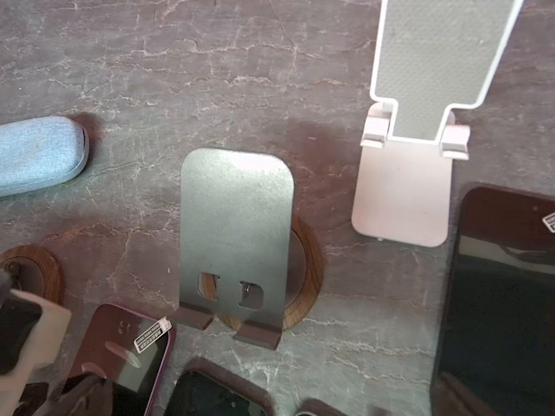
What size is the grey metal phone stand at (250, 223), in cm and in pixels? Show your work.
True size ≈ 9.7 cm
Edge pixels: (242, 340), (256, 153)
Apparent size = √((256 - 242)² + (340 - 153)²) = 188 px
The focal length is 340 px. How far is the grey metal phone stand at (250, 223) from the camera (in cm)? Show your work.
Distance = focal length · true size / apparent size = 340 · 9.7 / 188 = 17.5 cm
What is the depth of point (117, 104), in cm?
35.2
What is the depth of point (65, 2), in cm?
43.4
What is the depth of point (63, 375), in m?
0.26
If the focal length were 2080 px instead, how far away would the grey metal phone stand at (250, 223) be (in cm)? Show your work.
Distance = focal length · true size / apparent size = 2080 · 9.7 / 188 = 107.3 cm
